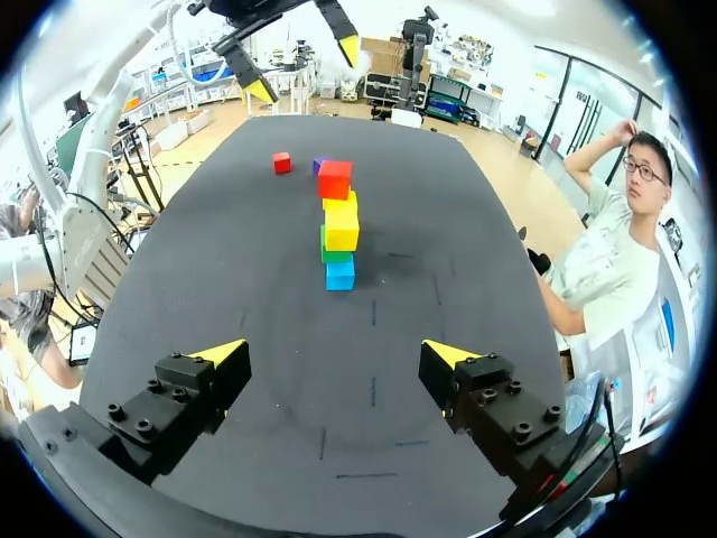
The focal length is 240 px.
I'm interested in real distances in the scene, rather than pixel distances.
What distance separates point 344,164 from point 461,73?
421.0 centimetres

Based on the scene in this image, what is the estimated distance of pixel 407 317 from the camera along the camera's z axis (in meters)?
0.257

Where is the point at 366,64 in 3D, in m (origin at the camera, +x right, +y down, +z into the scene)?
(0.352, -2.972, 2.652)

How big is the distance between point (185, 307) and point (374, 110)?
291.5cm

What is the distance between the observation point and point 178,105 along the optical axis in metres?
2.714

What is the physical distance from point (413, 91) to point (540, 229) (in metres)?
1.804

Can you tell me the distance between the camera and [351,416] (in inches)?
7.42

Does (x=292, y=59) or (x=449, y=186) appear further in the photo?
(x=292, y=59)

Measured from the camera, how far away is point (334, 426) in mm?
182

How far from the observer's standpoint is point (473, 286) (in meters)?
0.288

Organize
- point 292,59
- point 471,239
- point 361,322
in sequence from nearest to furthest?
point 361,322
point 471,239
point 292,59

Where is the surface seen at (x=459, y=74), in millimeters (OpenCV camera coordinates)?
(1883, -3025, 2589)

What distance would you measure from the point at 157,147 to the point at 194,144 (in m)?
0.568

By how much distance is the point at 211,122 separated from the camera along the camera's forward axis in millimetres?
2400

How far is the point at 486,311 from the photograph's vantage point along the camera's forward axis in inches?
10.46

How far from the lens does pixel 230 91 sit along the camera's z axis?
2.838 metres

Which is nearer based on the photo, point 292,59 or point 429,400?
point 429,400

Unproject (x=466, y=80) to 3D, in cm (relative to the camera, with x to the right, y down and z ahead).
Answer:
(200.9, -295.9, 262.4)

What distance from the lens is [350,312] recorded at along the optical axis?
25.8 centimetres

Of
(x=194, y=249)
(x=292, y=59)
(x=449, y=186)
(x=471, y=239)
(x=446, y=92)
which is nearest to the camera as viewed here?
(x=194, y=249)

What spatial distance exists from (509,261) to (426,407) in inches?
10.64

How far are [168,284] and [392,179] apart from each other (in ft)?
1.360

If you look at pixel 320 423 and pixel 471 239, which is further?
pixel 471 239
